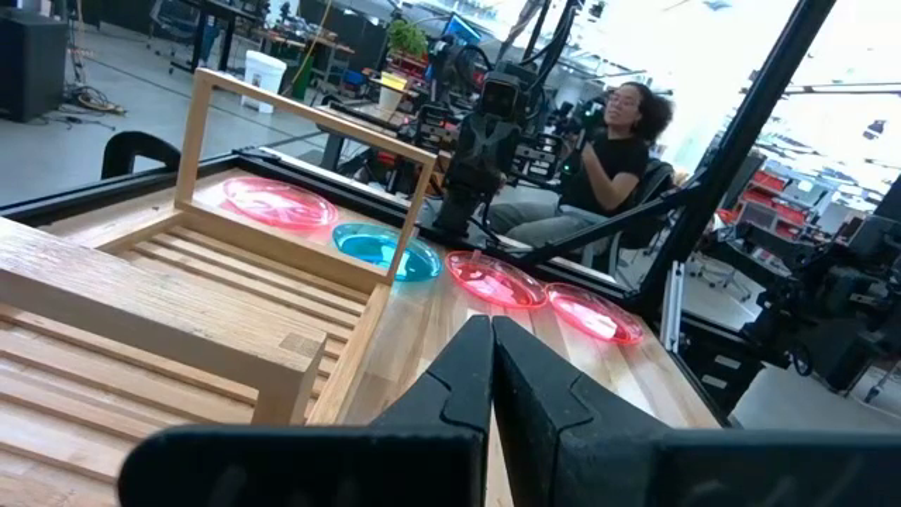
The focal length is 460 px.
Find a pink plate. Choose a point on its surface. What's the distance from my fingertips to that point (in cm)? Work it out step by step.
Where the fingertips would meet: at (496, 337), depth ≈ 11.0 cm
Pink plate: at (499, 283), depth ≈ 67.4 cm
Ahead = object depth - fingertip depth = 67.4 - 11.0 = 56.4 cm
Right of the fingertips ≈ 5.7 cm
Down from the fingertips ≈ 2.0 cm
Distance = √(ahead² + right² + down²) = √(56.4² + 5.7² + 2.0²) = 56.7 cm
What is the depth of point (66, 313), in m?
0.185
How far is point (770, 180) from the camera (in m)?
3.955
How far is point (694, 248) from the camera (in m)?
0.751
